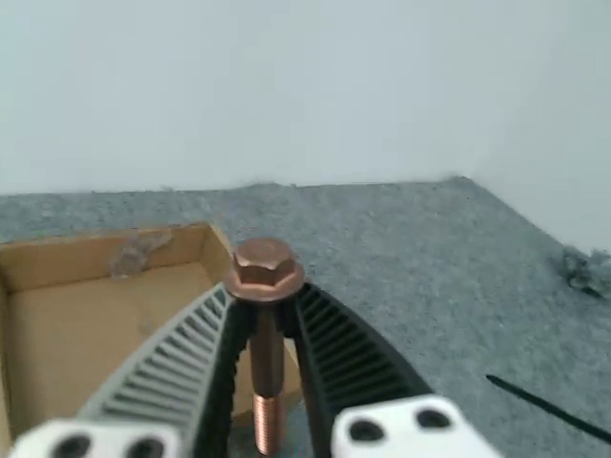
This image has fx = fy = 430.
The bolt seen at (x=264, y=334) sits deeper in the scene than the spot at pixel (x=221, y=370), by 29mm.
Seen from the camera, the box seen at (x=77, y=316) lies at a depth of 307mm.
Relative to the camera, the spot at pixel (x=59, y=321) sits at a depth of 301mm.
